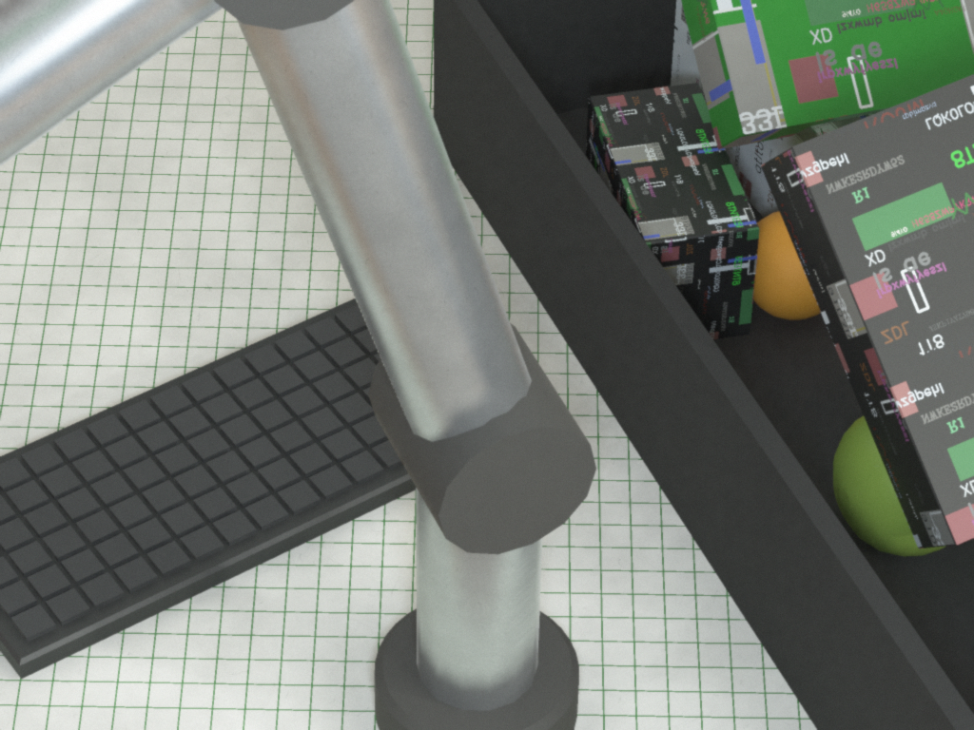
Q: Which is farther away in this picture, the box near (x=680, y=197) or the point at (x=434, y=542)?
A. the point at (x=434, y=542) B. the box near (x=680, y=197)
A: B
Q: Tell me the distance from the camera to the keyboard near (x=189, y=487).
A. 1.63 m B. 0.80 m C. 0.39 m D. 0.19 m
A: A
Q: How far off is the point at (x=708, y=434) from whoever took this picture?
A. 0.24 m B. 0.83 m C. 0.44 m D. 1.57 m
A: D
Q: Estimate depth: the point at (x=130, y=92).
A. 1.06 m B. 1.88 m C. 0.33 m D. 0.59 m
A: B
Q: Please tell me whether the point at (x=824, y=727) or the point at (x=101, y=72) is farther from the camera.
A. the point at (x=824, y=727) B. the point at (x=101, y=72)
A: A
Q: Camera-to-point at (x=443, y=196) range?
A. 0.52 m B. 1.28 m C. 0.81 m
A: B
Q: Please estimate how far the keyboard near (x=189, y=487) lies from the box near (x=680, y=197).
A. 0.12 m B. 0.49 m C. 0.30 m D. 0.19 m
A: C
